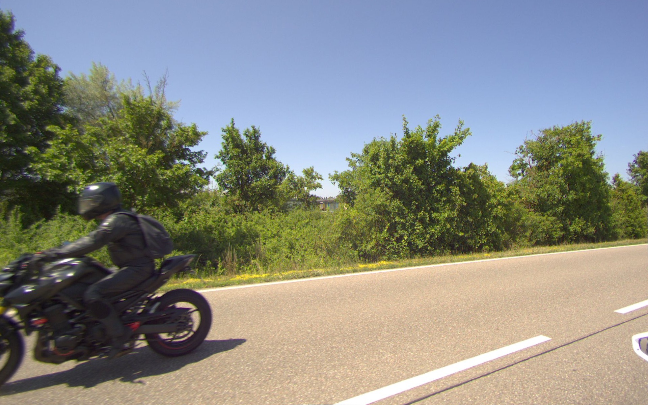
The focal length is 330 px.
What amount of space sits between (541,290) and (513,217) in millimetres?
10579

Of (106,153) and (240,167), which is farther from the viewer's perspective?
(240,167)

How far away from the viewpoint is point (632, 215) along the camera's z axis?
66.9 feet

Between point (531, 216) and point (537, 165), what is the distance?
4.10 metres

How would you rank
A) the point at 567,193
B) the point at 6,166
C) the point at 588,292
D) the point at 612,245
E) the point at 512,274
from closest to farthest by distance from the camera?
1. the point at 588,292
2. the point at 512,274
3. the point at 6,166
4. the point at 612,245
5. the point at 567,193

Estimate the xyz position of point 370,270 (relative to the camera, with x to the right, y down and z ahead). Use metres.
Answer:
(0.99, 1.42, 7.56)

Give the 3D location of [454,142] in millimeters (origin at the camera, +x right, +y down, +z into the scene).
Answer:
(4828, -2277, 12567)

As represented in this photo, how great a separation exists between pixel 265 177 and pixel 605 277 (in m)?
12.9

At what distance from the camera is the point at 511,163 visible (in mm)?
20181

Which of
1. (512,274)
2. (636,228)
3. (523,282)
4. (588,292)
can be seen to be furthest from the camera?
(636,228)

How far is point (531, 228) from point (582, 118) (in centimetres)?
642

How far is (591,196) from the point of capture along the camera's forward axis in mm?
17810

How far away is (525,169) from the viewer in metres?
18.5

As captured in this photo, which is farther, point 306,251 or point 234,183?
point 234,183

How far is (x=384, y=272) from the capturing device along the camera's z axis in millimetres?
7415

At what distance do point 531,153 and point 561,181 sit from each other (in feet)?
6.60

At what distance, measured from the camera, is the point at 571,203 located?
1735 centimetres

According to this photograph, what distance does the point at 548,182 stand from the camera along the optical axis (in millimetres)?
16926

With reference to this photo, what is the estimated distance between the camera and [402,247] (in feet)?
37.5

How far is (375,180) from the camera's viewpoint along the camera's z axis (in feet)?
41.5

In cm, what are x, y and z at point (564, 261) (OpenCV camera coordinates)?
(656, 151, 917)

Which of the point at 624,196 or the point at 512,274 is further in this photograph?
the point at 624,196

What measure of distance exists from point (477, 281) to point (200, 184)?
7.97m
